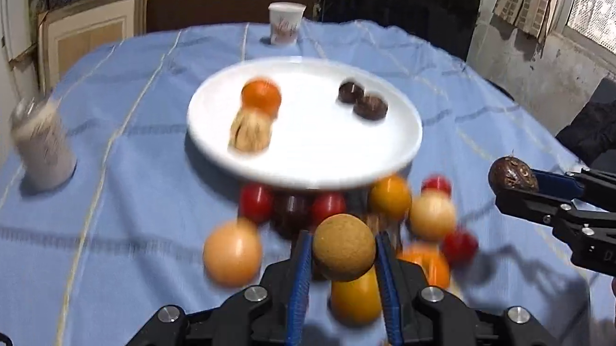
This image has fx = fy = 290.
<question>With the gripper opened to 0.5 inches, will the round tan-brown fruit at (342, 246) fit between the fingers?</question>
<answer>No</answer>
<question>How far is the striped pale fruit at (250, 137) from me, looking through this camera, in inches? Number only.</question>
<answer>9.9</answer>
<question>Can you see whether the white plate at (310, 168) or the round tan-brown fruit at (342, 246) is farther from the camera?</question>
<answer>white plate</answer>
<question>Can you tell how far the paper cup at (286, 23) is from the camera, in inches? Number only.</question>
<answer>19.6</answer>
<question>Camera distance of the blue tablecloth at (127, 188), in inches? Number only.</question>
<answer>8.1</answer>
